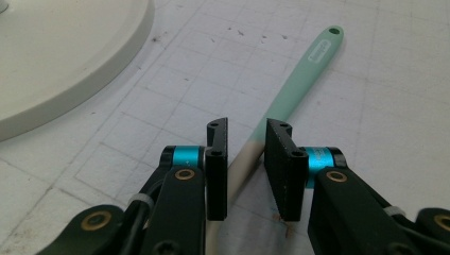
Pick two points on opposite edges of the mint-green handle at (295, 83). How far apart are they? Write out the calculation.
Real span ≈ 1.3 cm
Edge pixels: (287, 78), (306, 91)
Apparent span = √((306 - 287)² + (91 - 78)²) = 23 px
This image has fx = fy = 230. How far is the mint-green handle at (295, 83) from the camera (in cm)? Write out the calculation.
Depth = focal length · real span / apparent span = 230 · 1.3 / 23 = 13.0 cm
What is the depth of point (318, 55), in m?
0.143
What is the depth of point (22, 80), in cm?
12.5
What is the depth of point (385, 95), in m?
0.134
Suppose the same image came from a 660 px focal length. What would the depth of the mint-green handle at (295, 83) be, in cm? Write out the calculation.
Depth = focal length · real span / apparent span = 660 · 1.3 / 23 = 37.3 cm
